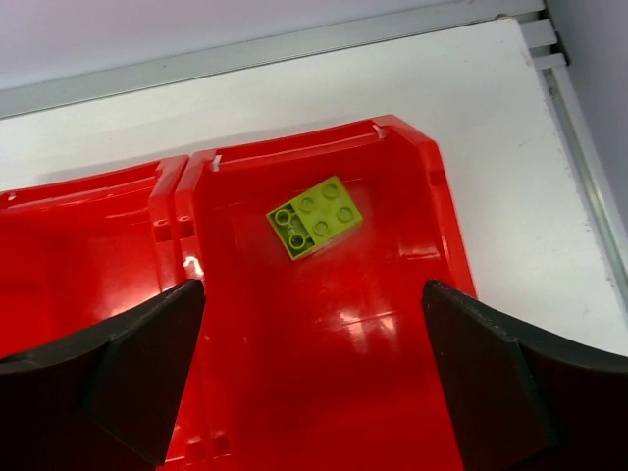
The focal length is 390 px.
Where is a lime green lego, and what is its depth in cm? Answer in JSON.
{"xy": [314, 216], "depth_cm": 22.1}
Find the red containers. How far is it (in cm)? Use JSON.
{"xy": [432, 207], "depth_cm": 16.9}
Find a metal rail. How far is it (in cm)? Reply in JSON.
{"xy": [294, 44], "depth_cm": 27.6}
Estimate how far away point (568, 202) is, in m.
0.25
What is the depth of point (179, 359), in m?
0.12
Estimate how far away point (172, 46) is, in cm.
27.4
